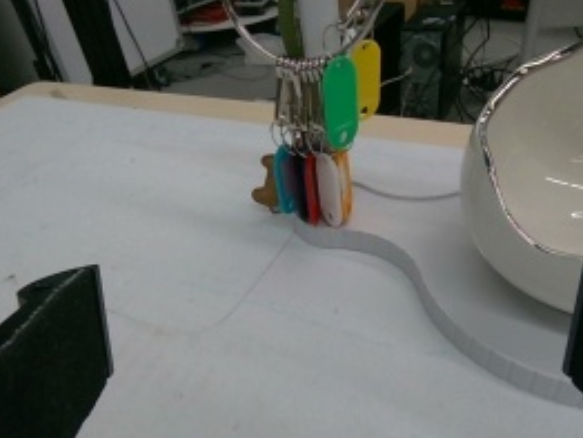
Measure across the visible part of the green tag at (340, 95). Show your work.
Physical size ≈ 4.6 cm
Endpoints: (340, 56), (340, 147)
Size in the image = 147 - 56 = 91 px
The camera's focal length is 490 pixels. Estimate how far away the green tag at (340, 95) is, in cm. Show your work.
Depth = focal length × physical size / size in the image = 490 × 4.6 / 91 = 24.8 cm
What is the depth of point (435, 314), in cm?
25.2
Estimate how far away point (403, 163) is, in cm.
37.4
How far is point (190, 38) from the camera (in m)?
2.71
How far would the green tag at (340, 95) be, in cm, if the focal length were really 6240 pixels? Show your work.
Depth = focal length × physical size / size in the image = 6240 × 4.6 / 91 = 315.4 cm
